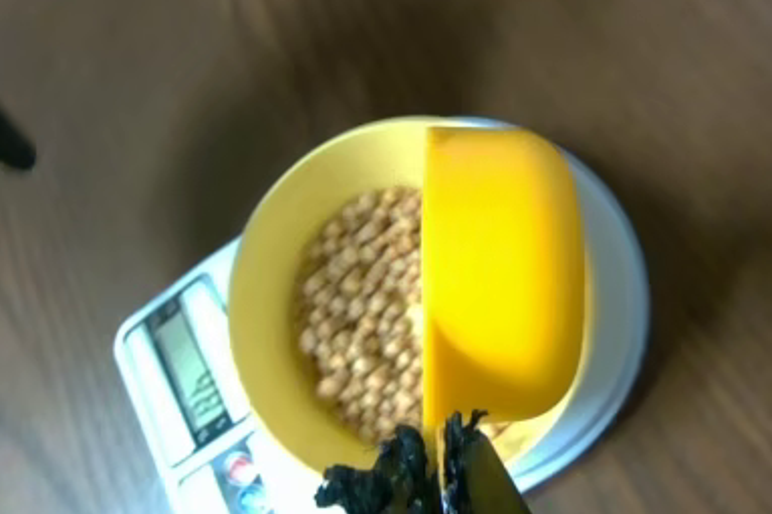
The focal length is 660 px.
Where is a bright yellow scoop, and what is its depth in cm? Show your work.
Position in the image: (500, 210)
Endpoints: (503, 130), (503, 420)
Size in pixels = 420 - 130 = 290 px
Physical size ≈ 5.8 cm
Depth = focal length * physical size / size in pixels = 660 * 5.8 / 290 = 13.2 cm
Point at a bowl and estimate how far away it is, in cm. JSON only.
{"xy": [367, 160], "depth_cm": 22.3}
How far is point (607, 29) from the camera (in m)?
0.296
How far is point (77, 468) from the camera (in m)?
0.311
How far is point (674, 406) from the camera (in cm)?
25.2
